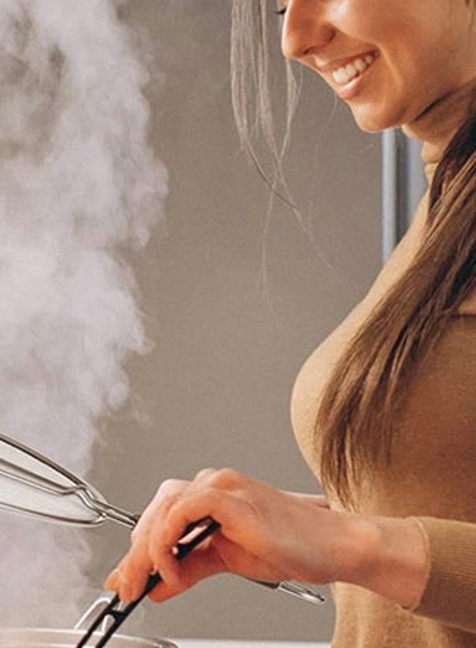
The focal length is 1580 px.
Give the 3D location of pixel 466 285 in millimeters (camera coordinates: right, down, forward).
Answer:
(120, -20, 846)

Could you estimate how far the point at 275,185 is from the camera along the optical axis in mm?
1461

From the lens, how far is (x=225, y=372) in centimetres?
148

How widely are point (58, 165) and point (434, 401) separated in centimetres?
71

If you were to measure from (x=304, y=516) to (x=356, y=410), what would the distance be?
0.12 meters

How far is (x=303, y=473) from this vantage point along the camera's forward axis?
1.46m

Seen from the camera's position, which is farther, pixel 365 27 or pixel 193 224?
pixel 193 224

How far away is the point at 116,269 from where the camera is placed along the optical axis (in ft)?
4.85

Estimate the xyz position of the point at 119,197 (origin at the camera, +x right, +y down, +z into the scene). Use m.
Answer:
(-0.11, -0.12, 1.48)

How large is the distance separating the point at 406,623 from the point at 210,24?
0.74 m

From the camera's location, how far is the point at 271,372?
1.47m

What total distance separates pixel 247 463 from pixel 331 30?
1.93 feet

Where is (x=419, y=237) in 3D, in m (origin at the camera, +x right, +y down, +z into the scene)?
(0.11, -0.05, 0.94)

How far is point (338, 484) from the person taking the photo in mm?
909

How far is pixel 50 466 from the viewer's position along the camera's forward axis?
3.70ft

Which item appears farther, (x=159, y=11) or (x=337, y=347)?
(x=159, y=11)

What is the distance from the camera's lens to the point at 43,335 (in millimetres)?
1489

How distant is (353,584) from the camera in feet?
2.67

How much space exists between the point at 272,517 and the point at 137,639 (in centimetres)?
24

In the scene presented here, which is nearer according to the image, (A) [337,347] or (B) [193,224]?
(A) [337,347]
